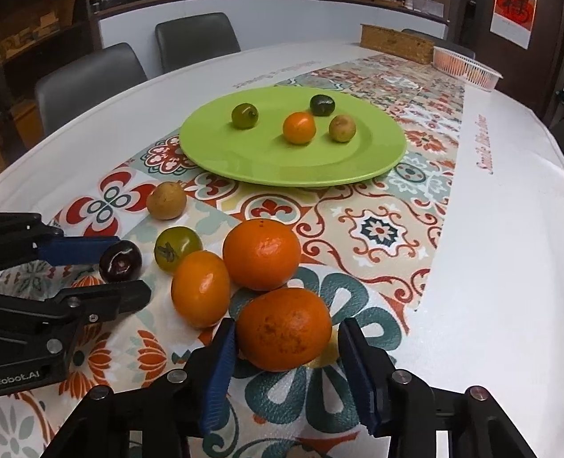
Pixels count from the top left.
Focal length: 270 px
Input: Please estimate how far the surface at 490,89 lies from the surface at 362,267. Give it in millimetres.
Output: Roughly 944 mm
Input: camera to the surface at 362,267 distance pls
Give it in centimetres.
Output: Roughly 16.0 cm
